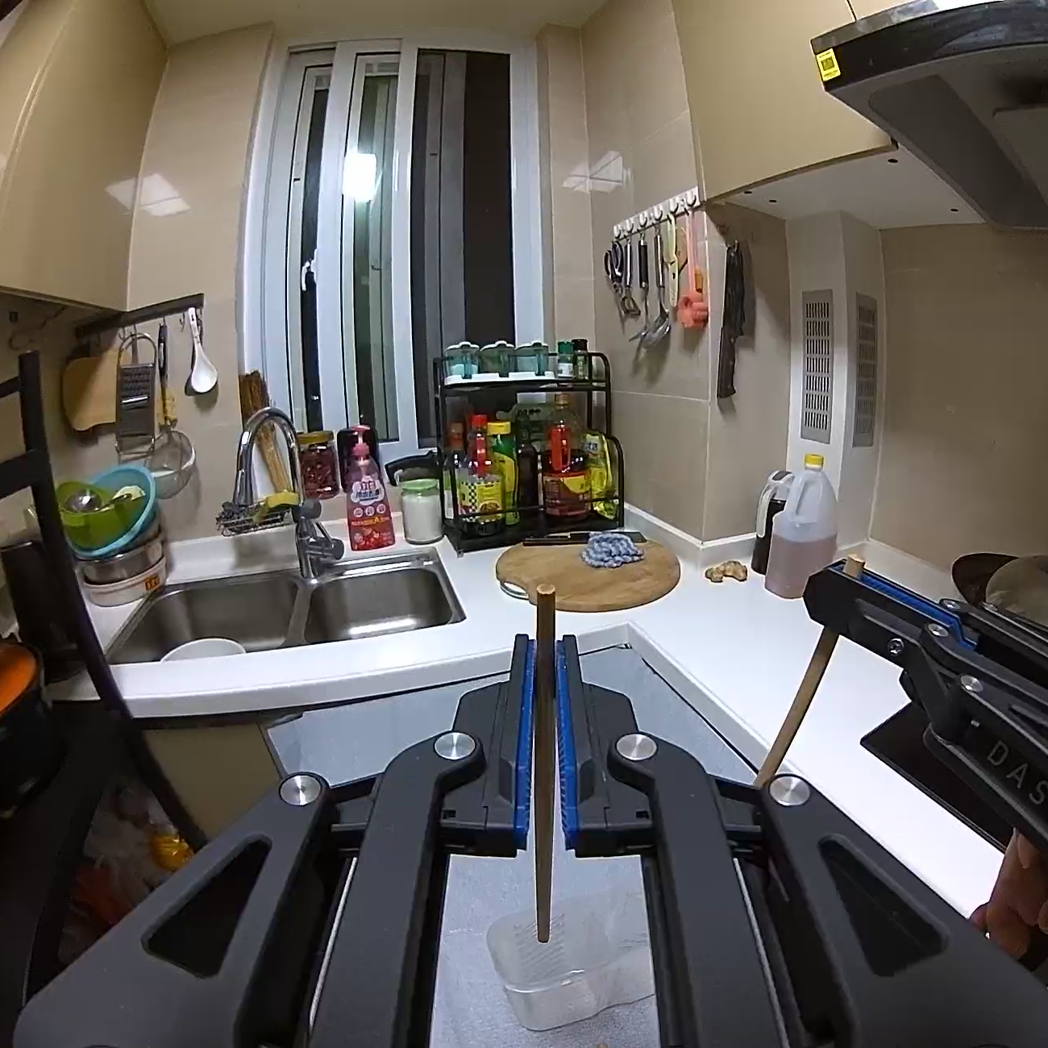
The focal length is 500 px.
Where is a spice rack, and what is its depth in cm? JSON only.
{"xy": [485, 394], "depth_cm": 111.3}
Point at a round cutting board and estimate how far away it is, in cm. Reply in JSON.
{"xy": [584, 587], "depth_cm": 84.4}
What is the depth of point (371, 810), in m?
0.062
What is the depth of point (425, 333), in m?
1.159
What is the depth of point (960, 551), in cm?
68.4
